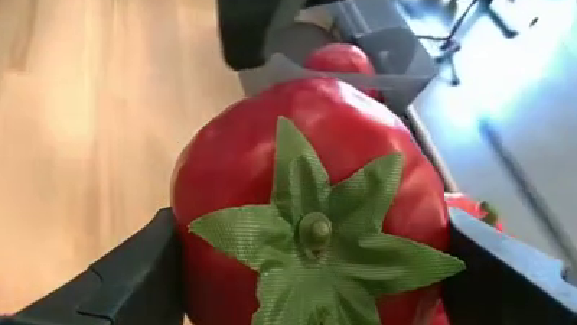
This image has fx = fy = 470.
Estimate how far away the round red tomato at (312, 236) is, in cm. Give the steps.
Real size ≈ 5.2 cm
Edges: (184, 254), (445, 218)
Size in the image = √((445 - 184)² + (254 - 218)²) = 263 px
Depth = focal length · real size / size in the image = 470 · 5.2 / 263 = 9.3 cm
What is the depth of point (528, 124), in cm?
223.9
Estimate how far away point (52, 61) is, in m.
0.37
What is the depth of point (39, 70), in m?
0.36
